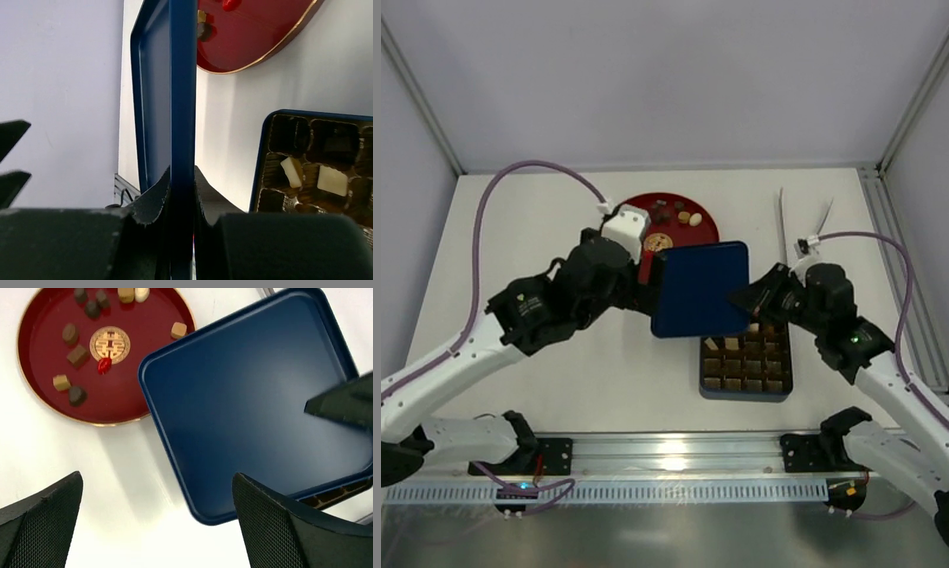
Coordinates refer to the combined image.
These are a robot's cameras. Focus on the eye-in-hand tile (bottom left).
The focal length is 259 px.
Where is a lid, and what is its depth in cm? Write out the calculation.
Location: (254, 413)
Endpoints: (167, 452), (358, 376)
Size in the image = √((358 − 167)² + (452 − 376)²) = 206 px
Real size ≈ 19.0 cm
Depth = focal length × real size ÷ size in the image = 259 × 19.0 ÷ 206 = 23.9 cm
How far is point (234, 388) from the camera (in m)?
0.260
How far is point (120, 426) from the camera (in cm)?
43.1
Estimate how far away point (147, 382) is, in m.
0.276
